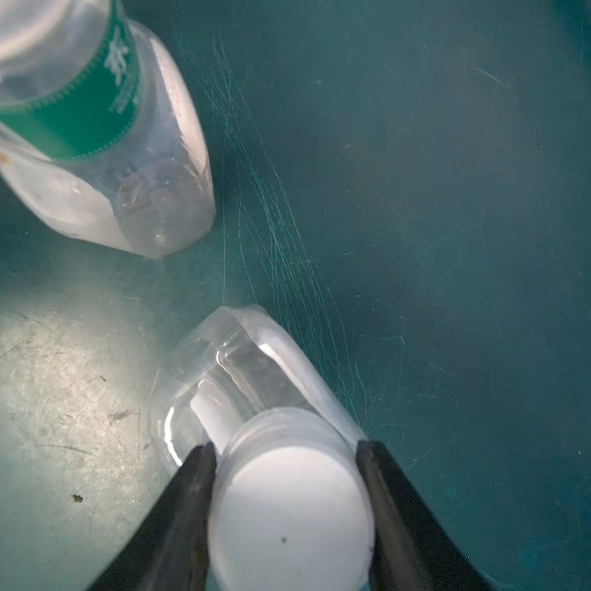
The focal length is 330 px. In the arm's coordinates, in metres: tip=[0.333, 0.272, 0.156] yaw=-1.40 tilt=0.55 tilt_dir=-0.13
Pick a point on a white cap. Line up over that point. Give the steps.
White cap: at (291, 526)
Where the gripper would land: (279, 465)
Gap right in the image ≈ -0.001 m
Gap up in the image ≈ -0.001 m
Image right, in the arm's axes = (cos(yaw), sin(yaw)) = (cos(-1.40), sin(-1.40)) = (0.170, -0.985)
Image up, in the arm's axes = (-sin(yaw), cos(yaw)) = (0.985, 0.170)
Move = gap right × image right + gap up × image up = -0.001 × (0.170, -0.985) + (-0.001) × (0.985, 0.170) = (-0.001, 0.001) m
Goal = tip + move = (0.333, 0.272) + (-0.001, 0.001) = (0.332, 0.273) m
Length of the move = √((-0.001)² + 0.001²) = 0.001 m
Lined up before the move (within 0.02 m)? 0.001 < 0.02, so yes
